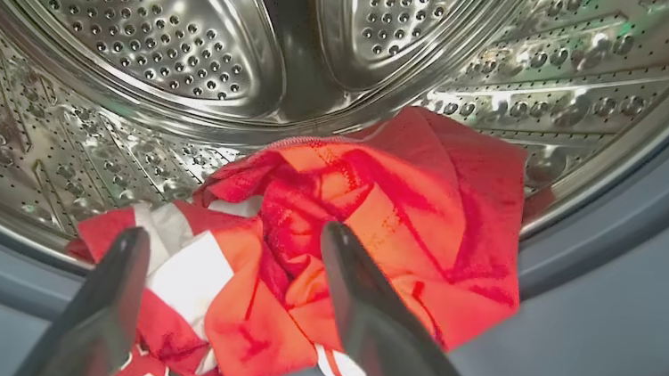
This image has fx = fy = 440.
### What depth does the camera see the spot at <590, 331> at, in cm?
14.5 centimetres.

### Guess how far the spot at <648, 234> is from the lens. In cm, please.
14.3 centimetres.

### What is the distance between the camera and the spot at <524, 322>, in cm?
15.8 centimetres.

